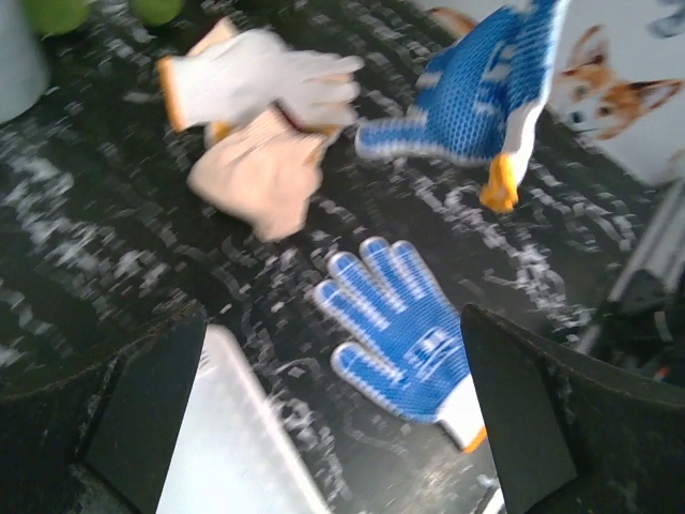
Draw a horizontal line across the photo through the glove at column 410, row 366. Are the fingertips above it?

Yes.

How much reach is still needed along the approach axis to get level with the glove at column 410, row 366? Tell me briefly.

That'd be 10.3 cm.

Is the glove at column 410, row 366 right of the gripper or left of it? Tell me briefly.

right

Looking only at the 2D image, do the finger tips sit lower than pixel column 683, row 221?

Yes.

